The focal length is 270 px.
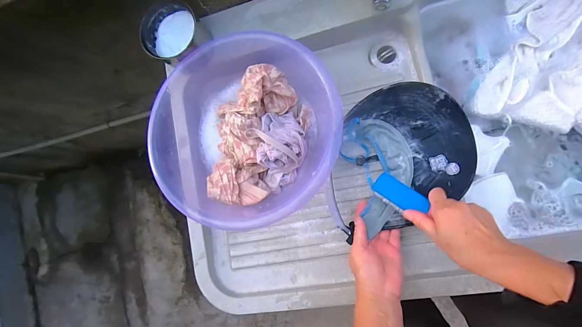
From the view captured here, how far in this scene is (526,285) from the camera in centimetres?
28.2

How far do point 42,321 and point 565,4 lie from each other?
7.253 ft

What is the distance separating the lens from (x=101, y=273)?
139.4cm

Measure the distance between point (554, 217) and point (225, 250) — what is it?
62.1cm

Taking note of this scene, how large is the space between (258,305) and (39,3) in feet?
2.008

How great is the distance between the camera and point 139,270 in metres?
1.374

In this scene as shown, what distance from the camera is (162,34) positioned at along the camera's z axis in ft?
1.661

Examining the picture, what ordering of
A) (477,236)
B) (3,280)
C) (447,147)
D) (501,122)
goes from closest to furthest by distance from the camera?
(477,236)
(447,147)
(501,122)
(3,280)

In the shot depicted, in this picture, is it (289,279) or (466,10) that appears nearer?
(289,279)

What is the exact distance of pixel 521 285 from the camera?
0.936 ft

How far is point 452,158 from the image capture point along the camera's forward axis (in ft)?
1.467

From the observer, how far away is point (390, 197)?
0.415 meters

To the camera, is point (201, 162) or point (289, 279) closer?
point (289, 279)

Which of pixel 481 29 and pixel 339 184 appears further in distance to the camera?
pixel 481 29

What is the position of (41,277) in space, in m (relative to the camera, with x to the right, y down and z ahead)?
(-1.241, 0.567, 1.365)

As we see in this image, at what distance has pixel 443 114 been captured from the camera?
44.7 centimetres

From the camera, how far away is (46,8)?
1.459ft

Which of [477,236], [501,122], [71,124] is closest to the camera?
[477,236]

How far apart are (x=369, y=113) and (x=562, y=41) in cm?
41.8

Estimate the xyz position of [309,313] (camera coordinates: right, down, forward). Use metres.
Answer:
(0.086, 0.683, 1.249)

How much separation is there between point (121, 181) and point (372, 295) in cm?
136.2

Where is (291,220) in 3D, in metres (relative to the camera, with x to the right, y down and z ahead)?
(0.001, 0.105, 0.505)

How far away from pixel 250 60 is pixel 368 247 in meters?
0.397
